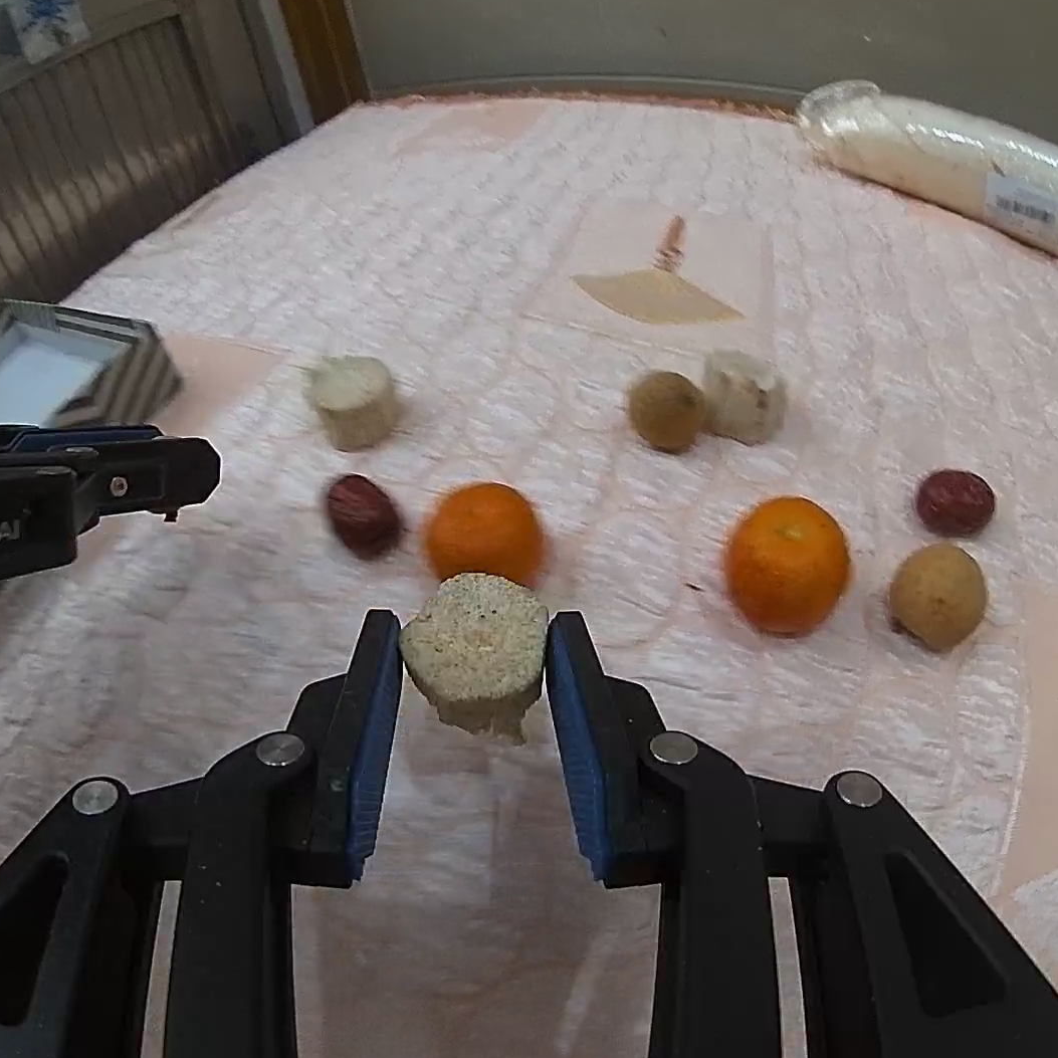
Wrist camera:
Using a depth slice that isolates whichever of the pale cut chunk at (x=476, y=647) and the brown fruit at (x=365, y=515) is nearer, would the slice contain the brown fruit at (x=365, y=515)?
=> no
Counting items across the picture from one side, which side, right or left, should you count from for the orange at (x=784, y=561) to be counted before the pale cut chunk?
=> right
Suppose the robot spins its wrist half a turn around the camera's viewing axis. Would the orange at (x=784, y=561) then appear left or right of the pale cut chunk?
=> left
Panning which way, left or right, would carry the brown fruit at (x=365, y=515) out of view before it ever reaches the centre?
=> right
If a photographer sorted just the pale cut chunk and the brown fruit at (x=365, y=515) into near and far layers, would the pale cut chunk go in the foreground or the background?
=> the foreground
